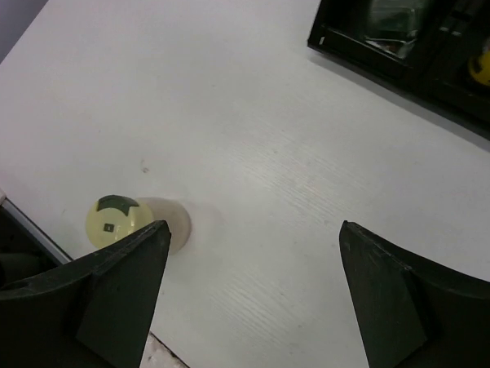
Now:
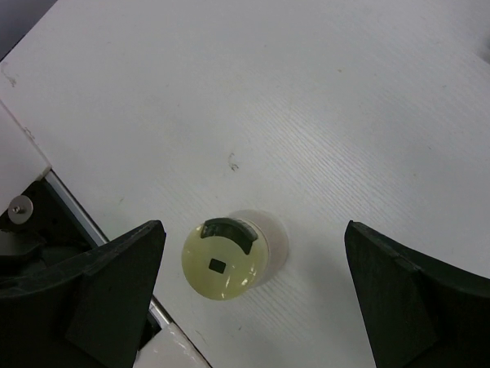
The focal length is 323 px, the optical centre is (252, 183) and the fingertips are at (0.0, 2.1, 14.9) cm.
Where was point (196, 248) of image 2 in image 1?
[94, 219]
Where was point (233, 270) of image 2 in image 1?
[119, 228]
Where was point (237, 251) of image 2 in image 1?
[120, 215]
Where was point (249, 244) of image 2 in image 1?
[127, 208]
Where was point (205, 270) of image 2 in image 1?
[101, 232]
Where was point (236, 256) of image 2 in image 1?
[120, 218]
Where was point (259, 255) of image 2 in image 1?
[138, 216]
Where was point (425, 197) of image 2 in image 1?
[284, 167]
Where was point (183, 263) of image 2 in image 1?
[86, 230]
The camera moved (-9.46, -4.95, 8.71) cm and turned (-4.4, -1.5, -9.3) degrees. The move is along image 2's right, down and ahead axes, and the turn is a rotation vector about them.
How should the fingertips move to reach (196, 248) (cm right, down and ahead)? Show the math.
Same point in image 1: (94, 219)
Lens distortion: small
Without the rotation = (94, 219) rotated by (4.4, 1.5, 9.3) degrees = (103, 169)
Shift in x = 103 - 196 = -93 px
Pixels from centre = 103 - 252 = -149 px
Depth = (focal length * move right - pixels from centre * move ahead) / shift = (323 * (-9.46) - (-149) * 8.71) / (-93) = (-3055.58 - (-1297.79)) / (-93) = -1757.79 / (-93) = 18.9 cm
Right of the camera = (x - centre x) * depth / focal length = (196 - 252) * 18.9 / 323 = -3.3 cm
Down from the camera = (y - centre y) * depth / focal length = (248 - 183) * 18.9 / 323 = 3.8 cm
Offset = (right, down, depth) - fingertips = (-3.3, 3.8, 18.9) - (0.0, 2.1, 14.9) = (-3.3, 1.7, 4.0) cm
If I closed now, would that point be between the fingertips? no
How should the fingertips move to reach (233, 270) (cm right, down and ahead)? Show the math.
Same point in image 1: (119, 228)
Lens distortion: small
Without the rotation = (119, 228) rotated by (4.4, 1.5, 9.3) degrees = (126, 182)
Shift in x = 126 - 233 = -107 px
Pixels from centre = 126 - 252 = -126 px
Depth = (focal length * move right - pixels from centre * move ahead) / shift = (323 * (-9.46) - (-126) * 8.71) / (-107) = (-3055.58 - (-1097.46)) / (-107) = -1958.12 / (-107) = 18.3 cm
Right of the camera = (x - centre x) * depth / focal length = (233 - 252) * 18.3 / 323 = -1.1 cm
Down from the camera = (y - centre y) * depth / focal length = (270 - 183) * 18.3 / 323 = 4.9 cm
Offset = (right, down, depth) - fingertips = (-1.1, 4.9, 18.3) - (0.0, 2.1, 14.9) = (-1.1, 2.8, 3.4) cm
If I closed now, would that point be between the fingertips? no
